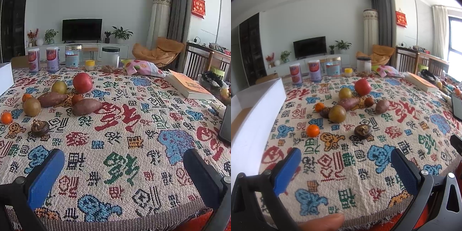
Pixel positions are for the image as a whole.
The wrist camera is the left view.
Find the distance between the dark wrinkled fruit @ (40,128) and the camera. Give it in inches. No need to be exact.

10

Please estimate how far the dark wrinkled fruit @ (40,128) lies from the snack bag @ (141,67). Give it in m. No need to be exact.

0.51

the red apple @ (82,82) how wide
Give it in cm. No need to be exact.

6

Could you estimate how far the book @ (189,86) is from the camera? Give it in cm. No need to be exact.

51

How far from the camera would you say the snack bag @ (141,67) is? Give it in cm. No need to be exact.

63

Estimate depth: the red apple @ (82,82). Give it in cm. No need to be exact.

41

